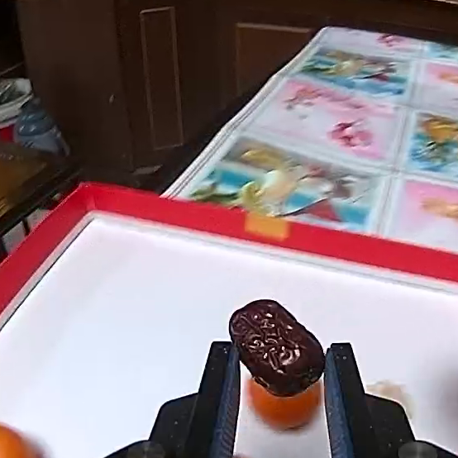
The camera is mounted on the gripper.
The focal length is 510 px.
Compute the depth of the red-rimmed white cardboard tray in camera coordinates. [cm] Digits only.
26.0
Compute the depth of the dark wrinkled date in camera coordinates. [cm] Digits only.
11.9
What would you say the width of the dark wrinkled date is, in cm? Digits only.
1.7
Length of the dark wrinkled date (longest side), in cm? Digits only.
2.6
